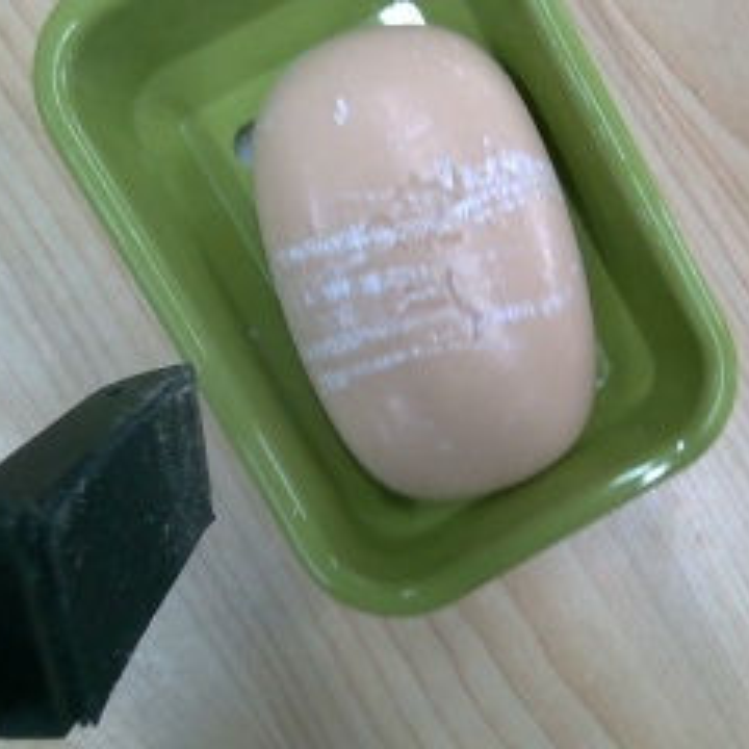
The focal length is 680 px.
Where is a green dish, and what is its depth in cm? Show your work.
Location: (157, 70)
Opposite edges: (178, 347), (608, 100)
Size in pixels = √((608 − 178)² + (347 − 100)²) = 496 px
Actual size ≈ 9.1 cm
Distance = focal length × actual size ÷ size in pixels = 680 × 9.1 ÷ 496 = 12.5 cm
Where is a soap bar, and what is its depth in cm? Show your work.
Location: (429, 273)
Opposite edges: (283, 302), (568, 219)
Size in pixels = √((568 − 283)² + (302 − 219)²) = 297 px
Actual size ≈ 5.4 cm
Distance = focal length × actual size ÷ size in pixels = 680 × 5.4 ÷ 297 = 12.4 cm
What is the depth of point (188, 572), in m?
0.158
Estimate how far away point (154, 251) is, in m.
0.119
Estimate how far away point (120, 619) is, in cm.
7.1
